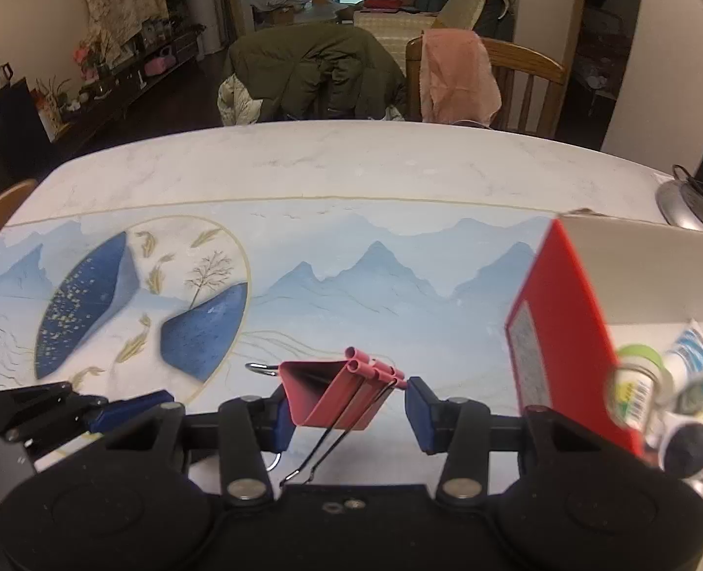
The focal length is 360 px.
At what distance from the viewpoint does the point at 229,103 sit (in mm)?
1058

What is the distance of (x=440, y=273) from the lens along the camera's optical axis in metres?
0.30

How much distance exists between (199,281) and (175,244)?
0.221 ft

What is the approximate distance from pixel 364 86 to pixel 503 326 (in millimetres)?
947

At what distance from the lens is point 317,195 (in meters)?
0.38

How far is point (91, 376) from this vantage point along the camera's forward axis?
0.815 ft

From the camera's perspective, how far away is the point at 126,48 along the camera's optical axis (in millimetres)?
2463

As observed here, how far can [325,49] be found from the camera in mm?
947

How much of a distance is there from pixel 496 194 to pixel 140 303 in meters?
0.38

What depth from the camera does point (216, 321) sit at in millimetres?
279

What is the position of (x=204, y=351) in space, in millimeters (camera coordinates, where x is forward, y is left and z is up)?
(262, 113, -50)

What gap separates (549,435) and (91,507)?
94mm

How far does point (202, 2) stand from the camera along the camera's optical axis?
310.7cm

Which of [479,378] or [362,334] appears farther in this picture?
[362,334]

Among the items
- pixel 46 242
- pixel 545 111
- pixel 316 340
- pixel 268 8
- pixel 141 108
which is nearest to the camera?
pixel 316 340

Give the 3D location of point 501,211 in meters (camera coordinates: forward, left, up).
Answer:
(0.349, -0.153, 0.077)

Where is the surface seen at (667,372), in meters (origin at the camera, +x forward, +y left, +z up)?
(0.186, -0.230, -0.061)

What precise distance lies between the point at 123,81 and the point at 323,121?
3.15 metres

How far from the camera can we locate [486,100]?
900 millimetres

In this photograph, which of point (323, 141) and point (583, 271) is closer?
point (583, 271)

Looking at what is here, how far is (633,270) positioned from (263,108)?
3.767 feet

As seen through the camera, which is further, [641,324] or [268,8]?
[268,8]

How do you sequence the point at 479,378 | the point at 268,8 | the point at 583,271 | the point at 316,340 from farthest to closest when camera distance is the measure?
the point at 268,8 > the point at 316,340 > the point at 479,378 > the point at 583,271
